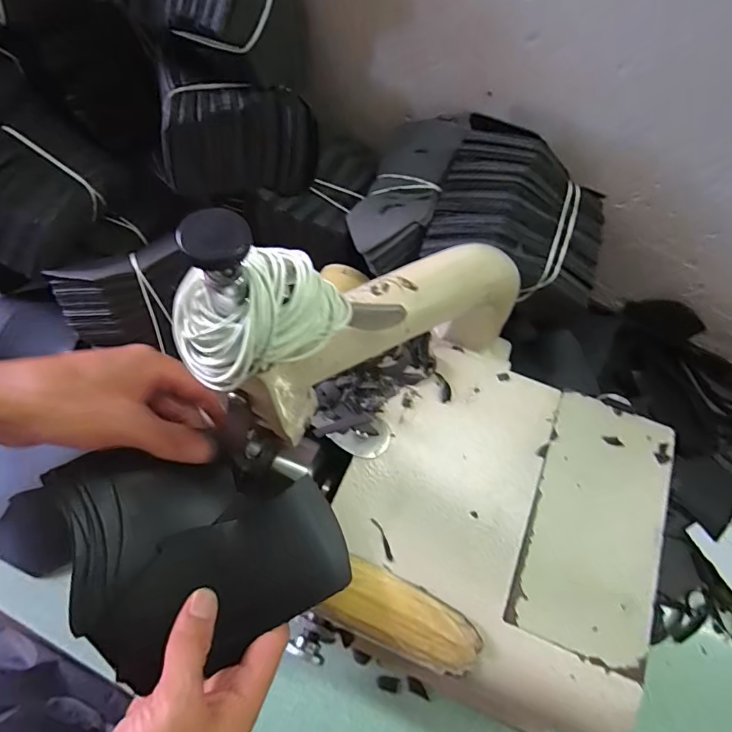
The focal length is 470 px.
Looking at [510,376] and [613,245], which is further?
[613,245]

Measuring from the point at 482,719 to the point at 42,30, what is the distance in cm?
70.0

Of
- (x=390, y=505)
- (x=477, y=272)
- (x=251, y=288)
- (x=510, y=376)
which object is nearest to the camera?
(x=251, y=288)

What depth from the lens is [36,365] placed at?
262 millimetres

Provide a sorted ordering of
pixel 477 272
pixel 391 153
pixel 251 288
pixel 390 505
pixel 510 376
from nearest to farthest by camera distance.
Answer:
1. pixel 251 288
2. pixel 477 272
3. pixel 390 505
4. pixel 510 376
5. pixel 391 153

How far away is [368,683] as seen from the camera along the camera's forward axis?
16.09 inches

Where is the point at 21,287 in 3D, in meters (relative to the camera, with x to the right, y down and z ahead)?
(-0.399, -0.091, 0.545)

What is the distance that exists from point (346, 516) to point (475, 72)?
0.382m

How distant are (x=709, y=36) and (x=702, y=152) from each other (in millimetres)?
89

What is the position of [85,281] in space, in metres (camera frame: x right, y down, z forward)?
(-0.258, -0.078, 0.434)

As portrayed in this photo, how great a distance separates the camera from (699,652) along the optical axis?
1.421 ft

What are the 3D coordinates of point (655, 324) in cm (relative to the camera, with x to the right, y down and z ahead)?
(31.7, -4.5, 51.6)

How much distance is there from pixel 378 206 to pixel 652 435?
0.291 metres

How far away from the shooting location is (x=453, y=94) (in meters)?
0.430

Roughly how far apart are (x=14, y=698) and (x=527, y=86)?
66.0 centimetres

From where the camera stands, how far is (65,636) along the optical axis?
0.412 meters

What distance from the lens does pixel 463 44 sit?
394mm

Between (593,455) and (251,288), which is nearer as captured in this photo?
(251,288)

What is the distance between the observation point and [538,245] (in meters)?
0.376

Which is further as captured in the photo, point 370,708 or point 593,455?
point 370,708

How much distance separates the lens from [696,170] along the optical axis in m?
0.390

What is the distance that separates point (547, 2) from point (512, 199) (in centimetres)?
13.8

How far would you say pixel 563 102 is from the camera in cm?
38.6
